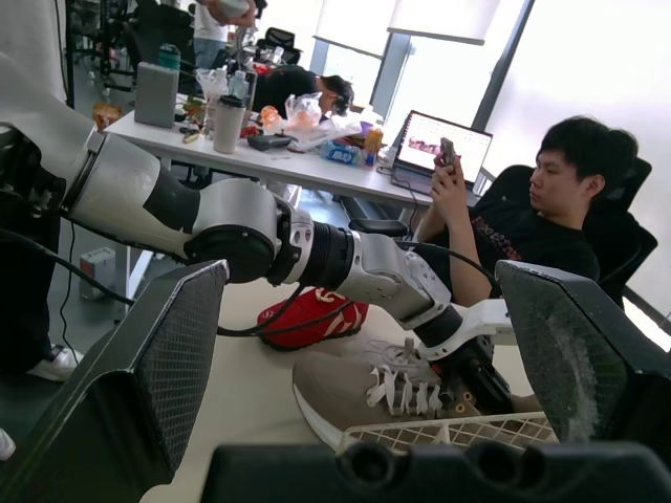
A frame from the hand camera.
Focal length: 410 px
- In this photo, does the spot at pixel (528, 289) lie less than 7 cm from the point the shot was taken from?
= No
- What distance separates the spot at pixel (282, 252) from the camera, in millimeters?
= 329
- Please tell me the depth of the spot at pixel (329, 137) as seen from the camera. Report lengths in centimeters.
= 144.6
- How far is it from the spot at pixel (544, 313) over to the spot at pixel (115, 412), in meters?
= 0.078
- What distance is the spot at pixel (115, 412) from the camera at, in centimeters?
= 6.1
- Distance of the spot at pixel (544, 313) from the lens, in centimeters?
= 8.1
